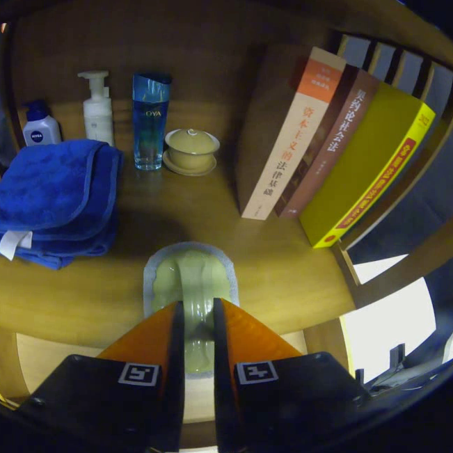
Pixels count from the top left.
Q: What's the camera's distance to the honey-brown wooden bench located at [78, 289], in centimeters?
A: 20 cm
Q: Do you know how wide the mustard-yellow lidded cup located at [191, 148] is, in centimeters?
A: 7 cm
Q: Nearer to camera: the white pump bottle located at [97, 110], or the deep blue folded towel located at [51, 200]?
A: The deep blue folded towel
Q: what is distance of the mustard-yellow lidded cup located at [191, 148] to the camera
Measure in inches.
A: 12 in
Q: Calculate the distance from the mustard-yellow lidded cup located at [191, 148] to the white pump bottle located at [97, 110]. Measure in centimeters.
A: 15 cm
